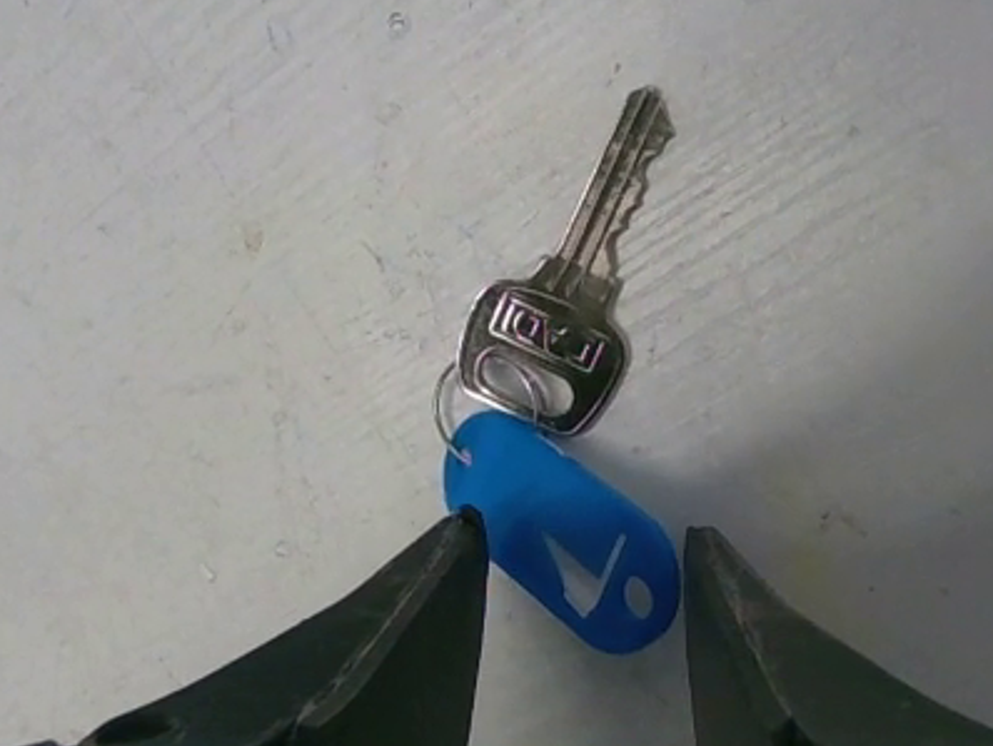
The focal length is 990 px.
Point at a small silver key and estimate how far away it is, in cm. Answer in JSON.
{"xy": [547, 320], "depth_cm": 15.1}
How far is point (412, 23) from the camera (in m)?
0.15
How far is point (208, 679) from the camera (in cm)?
8.8
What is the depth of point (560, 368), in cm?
15.2
